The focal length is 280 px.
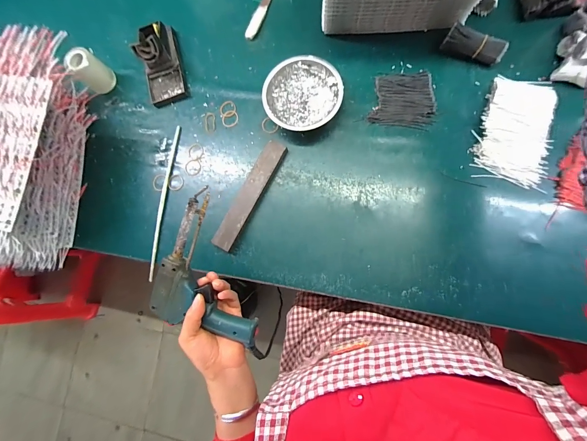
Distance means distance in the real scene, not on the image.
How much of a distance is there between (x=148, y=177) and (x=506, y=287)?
1.995 feet

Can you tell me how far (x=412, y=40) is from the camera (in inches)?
18.72

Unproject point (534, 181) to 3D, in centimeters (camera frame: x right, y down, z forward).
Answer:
(35.9, -5.8, 41.1)

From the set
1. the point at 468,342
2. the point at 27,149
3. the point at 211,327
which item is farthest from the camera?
the point at 468,342

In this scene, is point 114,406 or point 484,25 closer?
point 484,25

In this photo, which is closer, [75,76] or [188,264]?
[188,264]

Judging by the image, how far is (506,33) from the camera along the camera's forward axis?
0.448m

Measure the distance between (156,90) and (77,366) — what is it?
133.5 cm

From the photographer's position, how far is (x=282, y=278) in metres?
0.448

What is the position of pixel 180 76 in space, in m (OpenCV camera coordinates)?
(-0.211, -0.270, 0.518)

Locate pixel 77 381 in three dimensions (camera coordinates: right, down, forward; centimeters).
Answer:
(-95.3, 70.8, 121.7)

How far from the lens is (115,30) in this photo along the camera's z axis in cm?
56.6

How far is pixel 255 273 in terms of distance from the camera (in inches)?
17.91

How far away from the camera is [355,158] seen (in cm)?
46.0

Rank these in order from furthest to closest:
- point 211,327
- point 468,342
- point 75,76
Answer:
point 75,76, point 468,342, point 211,327

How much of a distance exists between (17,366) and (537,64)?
194.6 centimetres

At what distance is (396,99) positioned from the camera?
0.455 m

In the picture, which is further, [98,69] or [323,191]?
[98,69]

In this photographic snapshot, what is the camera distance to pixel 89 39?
0.558 metres

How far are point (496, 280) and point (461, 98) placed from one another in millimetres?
289

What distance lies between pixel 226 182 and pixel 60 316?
114.7 cm

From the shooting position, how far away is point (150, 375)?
1.182 m

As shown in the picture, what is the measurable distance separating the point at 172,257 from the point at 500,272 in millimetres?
464
